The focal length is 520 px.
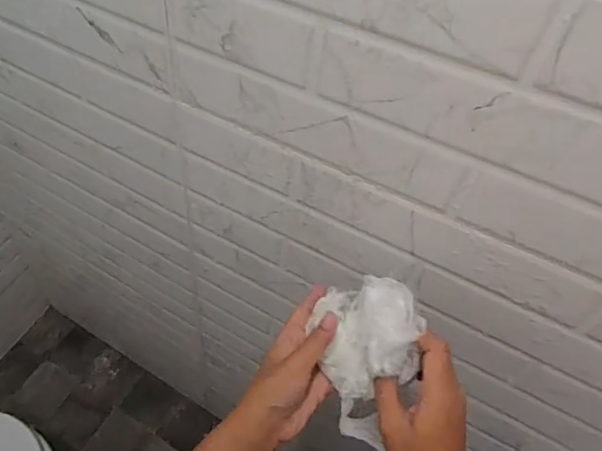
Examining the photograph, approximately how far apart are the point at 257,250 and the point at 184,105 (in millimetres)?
227

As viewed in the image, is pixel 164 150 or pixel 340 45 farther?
pixel 164 150

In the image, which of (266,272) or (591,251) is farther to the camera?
(266,272)

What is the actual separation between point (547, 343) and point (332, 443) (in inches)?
35.79

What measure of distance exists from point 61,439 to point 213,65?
1354 mm

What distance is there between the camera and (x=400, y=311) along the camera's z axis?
0.472 metres

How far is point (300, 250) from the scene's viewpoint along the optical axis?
25.18 inches

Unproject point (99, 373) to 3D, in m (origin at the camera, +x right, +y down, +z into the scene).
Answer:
(-0.589, 0.430, 1.466)

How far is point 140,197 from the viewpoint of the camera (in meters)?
0.756

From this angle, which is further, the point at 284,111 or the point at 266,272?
the point at 266,272

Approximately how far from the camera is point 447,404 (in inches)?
17.40

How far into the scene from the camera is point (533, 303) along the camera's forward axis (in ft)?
1.700

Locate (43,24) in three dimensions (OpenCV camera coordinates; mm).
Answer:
(-300, -234, 561)

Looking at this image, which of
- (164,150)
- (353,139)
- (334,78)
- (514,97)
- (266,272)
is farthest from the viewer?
(266,272)

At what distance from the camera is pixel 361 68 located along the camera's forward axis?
0.406 m

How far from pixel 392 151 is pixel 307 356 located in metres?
0.191

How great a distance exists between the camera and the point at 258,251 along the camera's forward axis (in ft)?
2.261

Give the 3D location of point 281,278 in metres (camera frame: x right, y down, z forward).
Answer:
(-0.030, 0.071, 0.719)

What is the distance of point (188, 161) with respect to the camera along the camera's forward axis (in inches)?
24.25

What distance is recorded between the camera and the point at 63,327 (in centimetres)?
147.5

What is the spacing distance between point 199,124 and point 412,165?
0.236m

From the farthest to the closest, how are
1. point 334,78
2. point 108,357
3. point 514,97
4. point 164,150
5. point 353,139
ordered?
point 108,357 → point 164,150 → point 353,139 → point 334,78 → point 514,97

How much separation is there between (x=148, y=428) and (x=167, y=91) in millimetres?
1117
